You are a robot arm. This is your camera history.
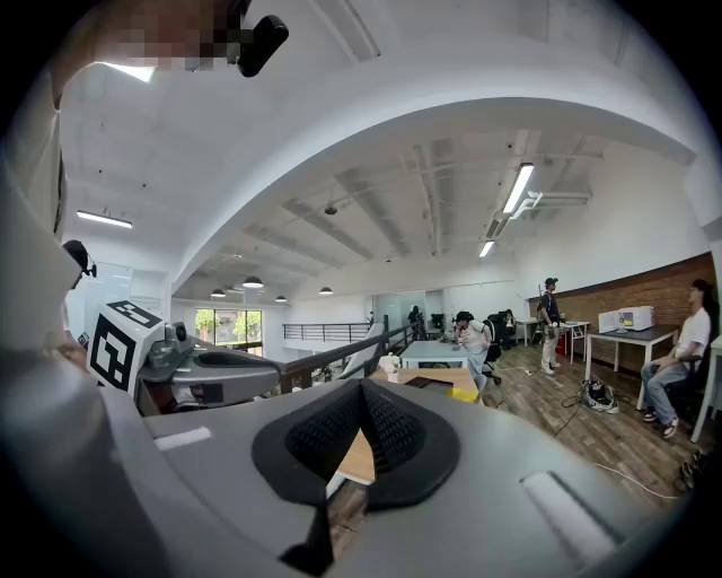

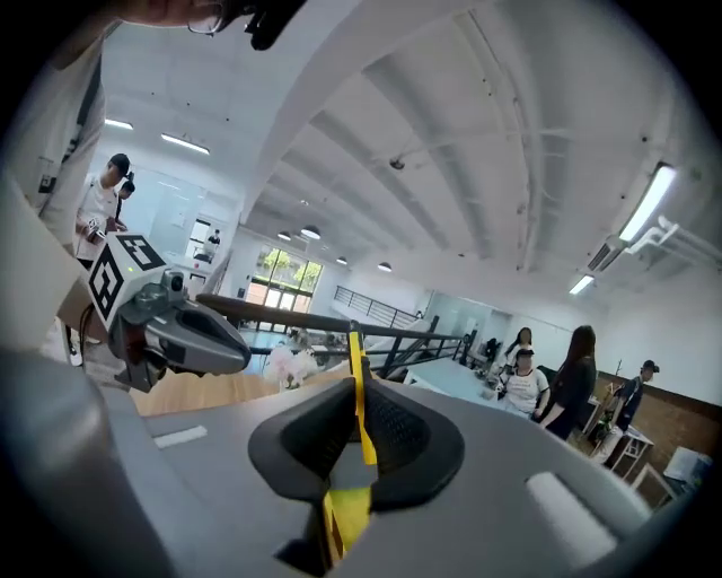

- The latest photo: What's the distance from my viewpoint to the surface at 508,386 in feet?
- 4.7 feet.
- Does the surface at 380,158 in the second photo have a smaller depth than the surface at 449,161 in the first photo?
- No.
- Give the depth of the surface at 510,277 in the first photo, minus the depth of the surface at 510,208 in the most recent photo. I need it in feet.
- 7.8 feet.
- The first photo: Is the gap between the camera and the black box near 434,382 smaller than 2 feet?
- No.
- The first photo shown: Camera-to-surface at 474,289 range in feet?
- 18.3 feet.
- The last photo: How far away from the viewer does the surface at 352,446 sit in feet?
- 1.3 feet.
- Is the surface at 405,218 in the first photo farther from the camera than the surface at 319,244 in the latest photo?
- No.
